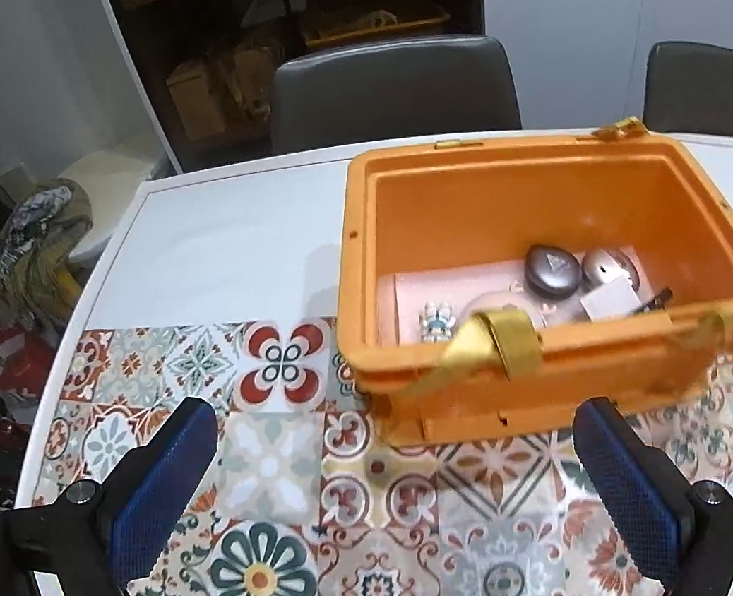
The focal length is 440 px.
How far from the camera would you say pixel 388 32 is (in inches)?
35.79

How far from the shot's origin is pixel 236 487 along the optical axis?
33.4 cm

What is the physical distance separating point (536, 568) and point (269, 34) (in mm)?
1242

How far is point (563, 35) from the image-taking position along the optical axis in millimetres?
767

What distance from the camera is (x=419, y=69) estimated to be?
0.580 metres

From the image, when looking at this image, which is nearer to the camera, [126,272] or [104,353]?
[104,353]

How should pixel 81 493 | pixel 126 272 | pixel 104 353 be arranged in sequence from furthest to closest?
1. pixel 126 272
2. pixel 104 353
3. pixel 81 493

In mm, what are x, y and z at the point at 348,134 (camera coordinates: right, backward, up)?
(-30, -633, 250)

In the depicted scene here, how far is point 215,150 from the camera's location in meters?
1.157

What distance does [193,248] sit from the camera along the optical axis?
1.732 feet

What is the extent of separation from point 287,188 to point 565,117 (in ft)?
2.513

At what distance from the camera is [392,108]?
61.2cm

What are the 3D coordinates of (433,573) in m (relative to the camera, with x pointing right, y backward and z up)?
(0.045, -0.270, -0.203)

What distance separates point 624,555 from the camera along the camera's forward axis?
242 mm

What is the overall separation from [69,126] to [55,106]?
0.105 meters

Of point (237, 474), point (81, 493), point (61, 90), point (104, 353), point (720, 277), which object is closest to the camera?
point (81, 493)

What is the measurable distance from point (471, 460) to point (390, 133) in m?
0.495

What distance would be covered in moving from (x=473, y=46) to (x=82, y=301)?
66.8 cm

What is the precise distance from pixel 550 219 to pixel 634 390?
0.560ft

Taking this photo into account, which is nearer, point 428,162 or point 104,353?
point 428,162

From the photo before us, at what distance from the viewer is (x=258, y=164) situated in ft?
2.032

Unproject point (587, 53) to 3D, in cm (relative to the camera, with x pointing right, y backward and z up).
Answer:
(50.5, -79.4, 56.5)

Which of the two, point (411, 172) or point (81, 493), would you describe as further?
point (411, 172)
